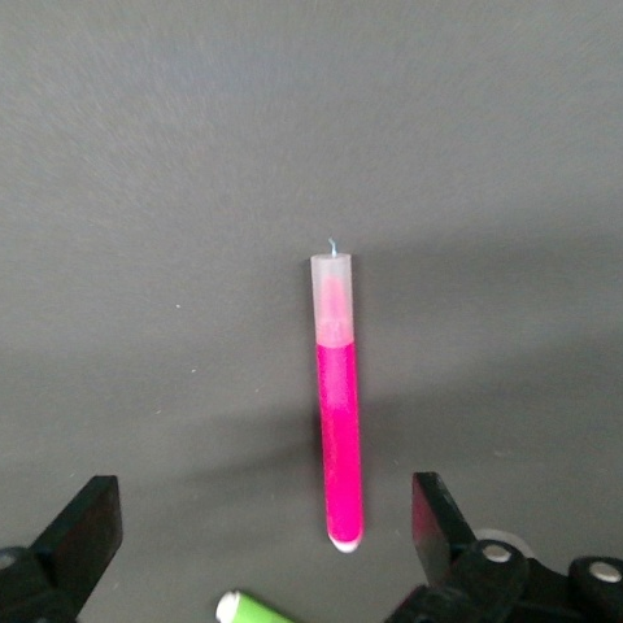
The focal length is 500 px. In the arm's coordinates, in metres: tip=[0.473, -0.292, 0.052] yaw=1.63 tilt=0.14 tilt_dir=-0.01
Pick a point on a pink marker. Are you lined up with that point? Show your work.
Pink marker: at (329, 269)
Where the gripper would land: (278, 423)
Gap right in the image ≈ 0.022 m
Gap up in the image ≈ 0.071 m
Image right, in the arm's axes = (cos(yaw), sin(yaw)) = (cos(1.63), sin(1.63)) = (-0.059, 0.998)
Image up, in the arm's axes = (-sin(yaw), cos(yaw)) = (-0.998, -0.059)
Move = gap right × image right + gap up × image up = 0.022 × (-0.059, 0.998) + 0.071 × (-0.998, -0.059) = (-0.072, 0.018) m
Target = tip + move = (0.473, -0.292) + (-0.072, 0.018) = (0.401, -0.274) m
Distance to move = √((-0.072)² + 0.018²) = 0.074 m
Lined up (within 0.02 m)? 0.074 ≥ 0.02, so no
